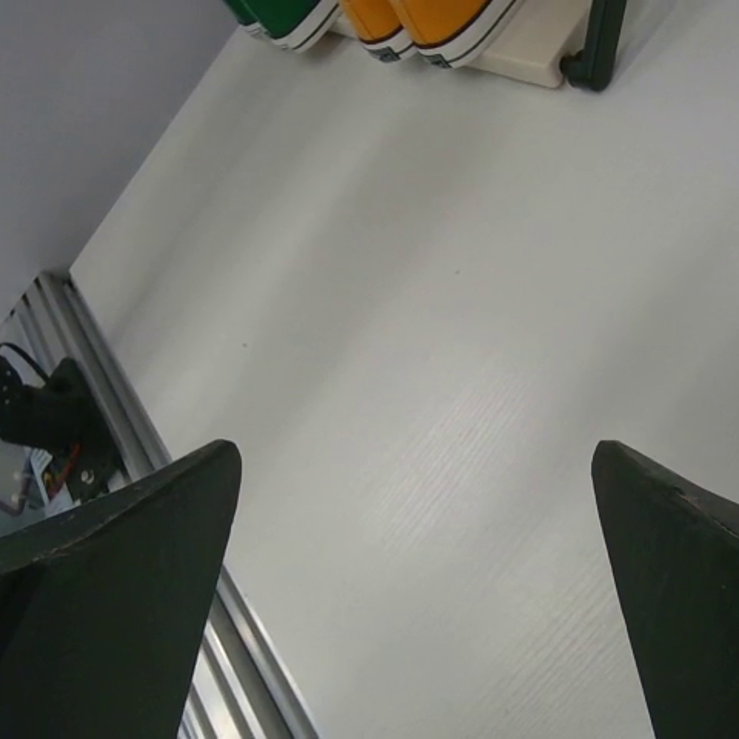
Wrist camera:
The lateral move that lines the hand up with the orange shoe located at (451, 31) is 2.2 centimetres to the right.
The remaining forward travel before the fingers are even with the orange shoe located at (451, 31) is 41.2 centimetres.
